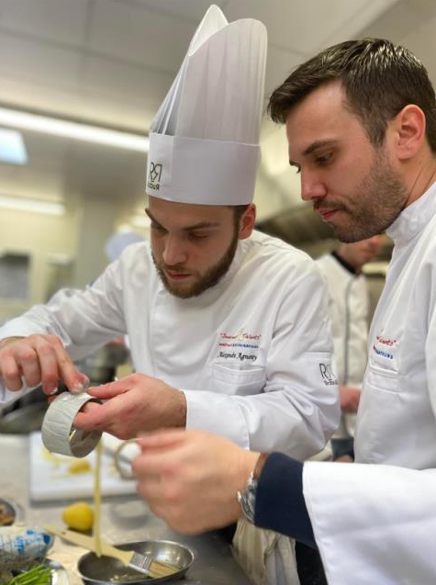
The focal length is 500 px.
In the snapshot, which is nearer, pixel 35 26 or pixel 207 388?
pixel 207 388

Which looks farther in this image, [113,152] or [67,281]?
[67,281]

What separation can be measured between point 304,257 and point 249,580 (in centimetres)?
66

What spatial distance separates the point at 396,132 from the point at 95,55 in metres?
1.64

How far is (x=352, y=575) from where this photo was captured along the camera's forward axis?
57 cm

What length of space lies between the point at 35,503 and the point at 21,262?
7208 mm

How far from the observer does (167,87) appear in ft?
3.61

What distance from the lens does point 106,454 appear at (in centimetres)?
168

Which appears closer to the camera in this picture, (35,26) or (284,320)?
(284,320)

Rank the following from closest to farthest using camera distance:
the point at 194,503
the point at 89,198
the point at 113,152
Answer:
the point at 194,503
the point at 113,152
the point at 89,198

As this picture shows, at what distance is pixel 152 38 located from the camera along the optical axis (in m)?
1.68

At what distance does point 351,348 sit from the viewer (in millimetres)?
1967

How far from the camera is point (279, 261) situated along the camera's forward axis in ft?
3.73

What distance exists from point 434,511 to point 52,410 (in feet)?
1.76

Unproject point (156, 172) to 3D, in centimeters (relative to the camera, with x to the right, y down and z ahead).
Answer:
(-12, -24, 100)

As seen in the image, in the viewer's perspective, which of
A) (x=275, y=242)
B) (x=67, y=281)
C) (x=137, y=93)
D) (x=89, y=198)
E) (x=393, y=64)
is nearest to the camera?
(x=393, y=64)

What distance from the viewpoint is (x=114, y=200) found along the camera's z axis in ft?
13.4

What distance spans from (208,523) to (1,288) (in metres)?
8.18

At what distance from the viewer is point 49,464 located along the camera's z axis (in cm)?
156

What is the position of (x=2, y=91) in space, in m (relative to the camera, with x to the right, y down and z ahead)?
(-1.02, -0.95, 2.37)

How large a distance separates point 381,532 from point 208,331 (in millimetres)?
613

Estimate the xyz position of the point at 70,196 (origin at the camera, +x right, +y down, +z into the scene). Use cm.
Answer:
(-163, -105, 556)

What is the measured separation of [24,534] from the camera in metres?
0.93
